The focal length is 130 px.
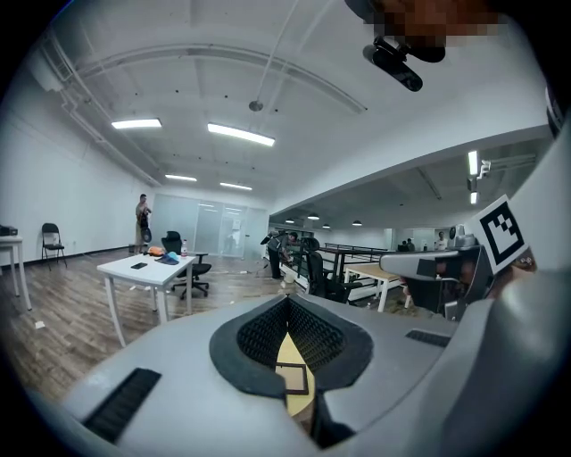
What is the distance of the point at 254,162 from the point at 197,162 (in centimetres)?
235.5

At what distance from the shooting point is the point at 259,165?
188.54 inches

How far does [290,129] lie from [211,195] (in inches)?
169.14

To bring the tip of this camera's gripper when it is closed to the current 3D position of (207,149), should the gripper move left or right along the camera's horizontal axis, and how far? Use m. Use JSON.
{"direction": "left", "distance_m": 2.641}

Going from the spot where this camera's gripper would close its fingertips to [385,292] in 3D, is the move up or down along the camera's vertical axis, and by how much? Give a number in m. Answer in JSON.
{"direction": "down", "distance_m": 0.811}

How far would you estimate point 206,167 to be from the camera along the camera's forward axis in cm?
467.5

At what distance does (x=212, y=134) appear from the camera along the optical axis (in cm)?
301.0

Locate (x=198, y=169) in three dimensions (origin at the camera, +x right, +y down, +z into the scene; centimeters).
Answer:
(-370.7, -246.9, 482.1)

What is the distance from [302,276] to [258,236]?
3275 mm

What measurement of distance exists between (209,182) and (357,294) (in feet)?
21.454

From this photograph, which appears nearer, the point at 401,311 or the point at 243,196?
the point at 401,311

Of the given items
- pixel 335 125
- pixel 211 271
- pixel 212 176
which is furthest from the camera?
pixel 212 176

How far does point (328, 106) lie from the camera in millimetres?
2017

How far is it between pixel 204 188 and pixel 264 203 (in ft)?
9.055

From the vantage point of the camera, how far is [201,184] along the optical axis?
5147mm

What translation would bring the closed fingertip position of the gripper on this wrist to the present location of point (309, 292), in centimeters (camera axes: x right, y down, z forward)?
(23.9, 66.8, 130.9)

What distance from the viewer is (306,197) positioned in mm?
3373

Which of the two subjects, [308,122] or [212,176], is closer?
[308,122]

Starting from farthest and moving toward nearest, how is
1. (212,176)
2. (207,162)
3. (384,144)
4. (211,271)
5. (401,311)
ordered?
1. (212,176)
2. (207,162)
3. (211,271)
4. (401,311)
5. (384,144)

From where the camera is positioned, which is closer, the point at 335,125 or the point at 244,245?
the point at 335,125

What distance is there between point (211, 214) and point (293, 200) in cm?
365.0

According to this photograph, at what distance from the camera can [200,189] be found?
16.875ft

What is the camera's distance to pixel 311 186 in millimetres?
3181

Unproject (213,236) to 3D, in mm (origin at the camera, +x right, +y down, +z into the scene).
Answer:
(-3137, 387, 5370)

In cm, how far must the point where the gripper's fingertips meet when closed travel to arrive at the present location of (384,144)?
225.0

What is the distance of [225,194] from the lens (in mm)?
5579

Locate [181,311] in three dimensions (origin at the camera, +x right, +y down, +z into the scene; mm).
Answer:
(-1421, 1122, 1378)
